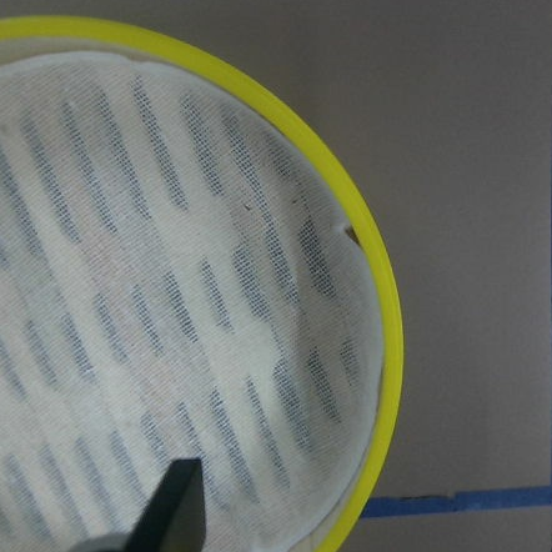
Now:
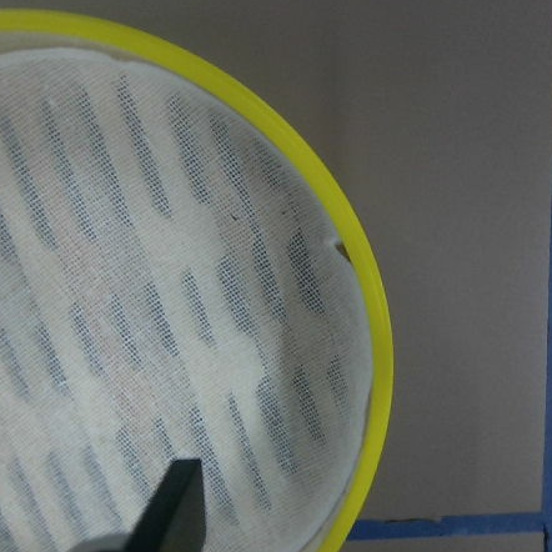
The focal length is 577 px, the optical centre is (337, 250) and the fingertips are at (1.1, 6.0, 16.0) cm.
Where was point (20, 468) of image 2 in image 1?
[51, 454]
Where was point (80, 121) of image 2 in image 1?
[99, 121]
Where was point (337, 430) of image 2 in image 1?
[352, 408]
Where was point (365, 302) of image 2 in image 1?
[375, 284]
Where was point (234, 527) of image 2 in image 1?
[255, 505]
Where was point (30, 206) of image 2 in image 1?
[54, 203]
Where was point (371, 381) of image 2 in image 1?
[383, 359]
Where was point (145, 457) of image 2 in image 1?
[169, 440]
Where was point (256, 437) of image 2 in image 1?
[274, 418]
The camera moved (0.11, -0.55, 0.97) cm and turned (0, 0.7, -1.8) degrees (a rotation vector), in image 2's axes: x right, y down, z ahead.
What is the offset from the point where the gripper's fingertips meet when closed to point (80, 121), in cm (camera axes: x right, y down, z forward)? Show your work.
Same point in image 1: (99, 121)
Lens distortion: small
Without the rotation = (99, 121) rotated by (0, -0.7, 1.8) degrees = (95, 113)
Disparity in x = 95 - 80 = 15 px
Pixels from centre = 95 - 337 = -242 px
Depth = (focal length * move right - pixels from centre * move ahead) / disparity = (577 * 0.11 - (-242) * 0.97) / 15 = (63.47 - (-234.74)) / 15 = 298.21 / 15 = 19.9 cm
Right of the camera = (x - centre x) * depth / focal length = (80 - 337) * 19.9 / 577 = -8.9 cm
Down from the camera = (y - centre y) * depth / focal length = (121 - 250) * 19.9 / 577 = -4.4 cm
Offset = (right, down, depth) - fingertips = (-8.9, -4.4, 19.9) - (1.1, 6.0, 16.0) = (-10.0, -10.4, 3.9) cm
Between the fingers? no
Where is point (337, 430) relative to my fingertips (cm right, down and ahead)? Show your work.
Same point in image 1: (352, 408)
Lens distortion: small
Without the rotation = (352, 408) rotated by (0, -0.7, 1.8) degrees = (340, 408)
Disparity in y = 408 - 430 = -22 px
Pixels from centre = 408 - 250 = 158 px
Depth = (focal length * move down - pixels from centre * move ahead) / disparity = (577 * (-0.55) - 158 * 0.97) / (-22) = (-317.35 - 153.26) / (-22) = -470.61 / (-22) = 21.4 cm
Right of the camera = (x - centre x) * depth / focal length = (337 - 337) * 21.4 / 577 = 0.0 cm
Down from the camera = (y - centre y) * depth / focal length = (430 - 250) * 21.4 / 577 = 6.7 cm
Offset = (right, down, depth) - fingertips = (0.0, 6.7, 21.4) - (1.1, 6.0, 16.0) = (-1.1, 0.7, 5.4) cm
Between the fingers? no
